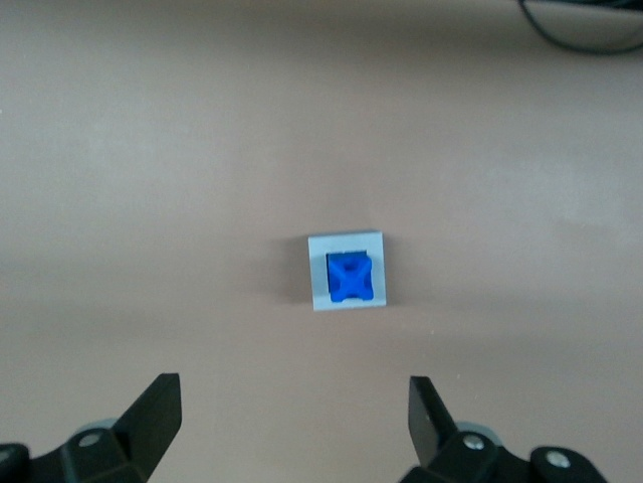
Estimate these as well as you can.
Could a parallel gripper set to 7.9 centimetres close around the small bright-blue plastic block at (349, 269)? True or false? -> true
i need the depth for the small bright-blue plastic block at (349, 269) -> 40.7 centimetres
